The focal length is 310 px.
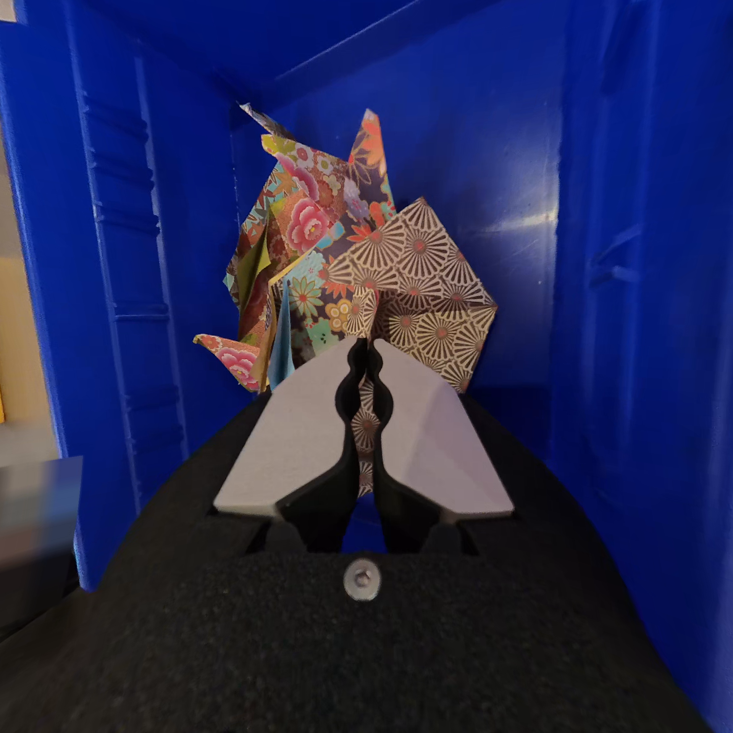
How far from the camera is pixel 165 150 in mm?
166

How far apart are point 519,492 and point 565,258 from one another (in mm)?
87

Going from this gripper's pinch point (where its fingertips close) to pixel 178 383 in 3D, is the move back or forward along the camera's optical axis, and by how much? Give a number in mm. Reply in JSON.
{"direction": "forward", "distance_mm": 35}

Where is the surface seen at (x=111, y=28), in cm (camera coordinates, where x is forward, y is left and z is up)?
(14.5, 12.0, 15.9)

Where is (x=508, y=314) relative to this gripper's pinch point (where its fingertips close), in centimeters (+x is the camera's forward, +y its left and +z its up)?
(-0.7, -6.3, 1.3)

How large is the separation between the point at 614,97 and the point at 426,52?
11.1cm

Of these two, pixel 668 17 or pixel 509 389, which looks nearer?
pixel 668 17

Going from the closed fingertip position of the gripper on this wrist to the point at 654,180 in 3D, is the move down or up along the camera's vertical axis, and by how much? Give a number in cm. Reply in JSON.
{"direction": "up", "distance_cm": 2.0}

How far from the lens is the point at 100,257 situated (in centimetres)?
14.6

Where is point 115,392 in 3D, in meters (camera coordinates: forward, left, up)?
(0.154, 0.126, -0.013)

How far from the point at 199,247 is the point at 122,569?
0.178 m

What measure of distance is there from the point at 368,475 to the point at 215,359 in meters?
0.121

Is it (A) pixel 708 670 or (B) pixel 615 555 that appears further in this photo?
(B) pixel 615 555

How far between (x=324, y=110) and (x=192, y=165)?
0.268 ft

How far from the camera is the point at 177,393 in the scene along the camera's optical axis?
0.178 meters

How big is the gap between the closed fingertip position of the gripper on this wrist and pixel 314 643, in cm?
11.2

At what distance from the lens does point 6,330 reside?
45.1cm

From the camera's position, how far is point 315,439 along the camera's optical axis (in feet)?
0.256

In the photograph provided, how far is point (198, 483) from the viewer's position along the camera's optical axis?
0.067 meters

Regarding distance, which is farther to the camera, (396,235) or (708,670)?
(396,235)

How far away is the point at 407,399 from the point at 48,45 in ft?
0.682

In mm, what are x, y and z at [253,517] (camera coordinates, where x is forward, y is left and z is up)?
(62, 23, -30)

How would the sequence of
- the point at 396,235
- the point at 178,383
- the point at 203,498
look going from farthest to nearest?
the point at 178,383 > the point at 396,235 > the point at 203,498

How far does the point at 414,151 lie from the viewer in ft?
0.480

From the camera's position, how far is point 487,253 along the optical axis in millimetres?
137

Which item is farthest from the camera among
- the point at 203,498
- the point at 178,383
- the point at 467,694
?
the point at 178,383

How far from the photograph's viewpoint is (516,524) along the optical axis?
0.061m
